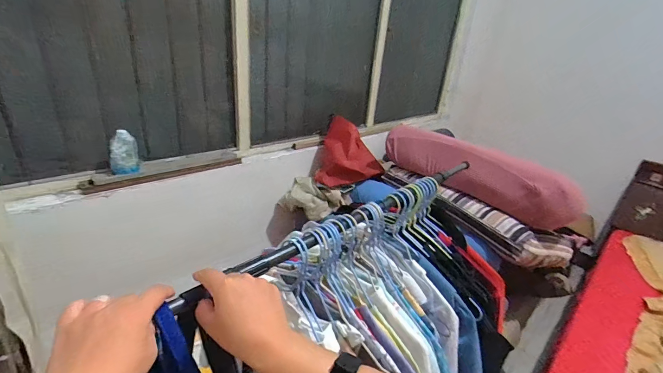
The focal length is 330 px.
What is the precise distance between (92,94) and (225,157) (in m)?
0.488

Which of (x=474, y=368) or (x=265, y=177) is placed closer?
(x=474, y=368)

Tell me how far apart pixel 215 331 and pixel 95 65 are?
1.066 m

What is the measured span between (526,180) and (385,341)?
0.848 meters

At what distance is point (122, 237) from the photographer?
3.872 feet

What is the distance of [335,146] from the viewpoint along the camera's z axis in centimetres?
162.5

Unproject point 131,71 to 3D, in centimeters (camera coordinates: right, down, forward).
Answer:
(-67.5, -38.7, 111.0)

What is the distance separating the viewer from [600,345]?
1358 millimetres

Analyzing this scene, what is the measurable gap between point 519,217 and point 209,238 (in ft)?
4.158

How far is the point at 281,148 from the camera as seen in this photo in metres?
1.601

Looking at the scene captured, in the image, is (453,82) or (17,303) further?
(453,82)

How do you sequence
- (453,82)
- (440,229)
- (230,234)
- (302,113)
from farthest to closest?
1. (453,82)
2. (302,113)
3. (230,234)
4. (440,229)

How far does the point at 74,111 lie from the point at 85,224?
36.3cm

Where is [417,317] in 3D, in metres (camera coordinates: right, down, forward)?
(0.163, 0.248, 0.622)

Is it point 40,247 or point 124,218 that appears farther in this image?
point 124,218

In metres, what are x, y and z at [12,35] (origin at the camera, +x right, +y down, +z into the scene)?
(-0.875, -0.414, 0.902)

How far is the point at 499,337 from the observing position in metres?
0.717

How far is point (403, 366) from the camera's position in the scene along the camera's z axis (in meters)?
0.542

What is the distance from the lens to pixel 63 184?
1.043 m

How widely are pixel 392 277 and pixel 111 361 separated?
489mm

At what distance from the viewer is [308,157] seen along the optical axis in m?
1.696

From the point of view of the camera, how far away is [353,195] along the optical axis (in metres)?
1.536

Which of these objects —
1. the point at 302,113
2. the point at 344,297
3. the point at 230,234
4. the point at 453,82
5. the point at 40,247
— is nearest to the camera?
the point at 344,297
